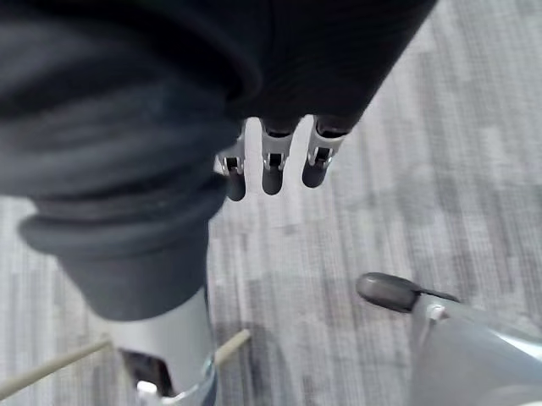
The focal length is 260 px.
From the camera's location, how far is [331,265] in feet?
1.994

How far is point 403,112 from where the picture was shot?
0.586 m

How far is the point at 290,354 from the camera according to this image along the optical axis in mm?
619

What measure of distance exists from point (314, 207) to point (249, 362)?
0.429 metres

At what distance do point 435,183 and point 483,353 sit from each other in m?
0.527

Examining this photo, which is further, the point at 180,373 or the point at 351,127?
the point at 351,127

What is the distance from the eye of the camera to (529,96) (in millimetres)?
498

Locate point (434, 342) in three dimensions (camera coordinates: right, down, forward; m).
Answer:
(0.081, 0.062, 0.122)

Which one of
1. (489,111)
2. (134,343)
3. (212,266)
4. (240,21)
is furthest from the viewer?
(212,266)

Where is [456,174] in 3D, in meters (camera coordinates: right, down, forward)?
(0.403, -0.082, 0.535)

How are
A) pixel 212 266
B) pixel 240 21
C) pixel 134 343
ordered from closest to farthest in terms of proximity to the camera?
pixel 240 21 → pixel 134 343 → pixel 212 266

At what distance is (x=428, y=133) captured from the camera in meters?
0.563

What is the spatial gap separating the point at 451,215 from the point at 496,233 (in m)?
0.083

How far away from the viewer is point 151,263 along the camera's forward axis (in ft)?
0.183

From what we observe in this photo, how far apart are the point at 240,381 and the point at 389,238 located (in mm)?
515

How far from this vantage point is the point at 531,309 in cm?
46.6

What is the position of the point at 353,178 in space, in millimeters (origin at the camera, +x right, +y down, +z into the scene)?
(213, -85, 611)

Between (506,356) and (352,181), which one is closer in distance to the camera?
(506,356)

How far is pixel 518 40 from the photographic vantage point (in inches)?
20.14

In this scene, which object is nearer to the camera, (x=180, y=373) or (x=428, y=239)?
(x=180, y=373)

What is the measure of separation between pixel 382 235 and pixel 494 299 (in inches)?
9.03

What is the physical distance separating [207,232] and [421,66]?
2.366 ft

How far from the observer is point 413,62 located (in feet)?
1.933
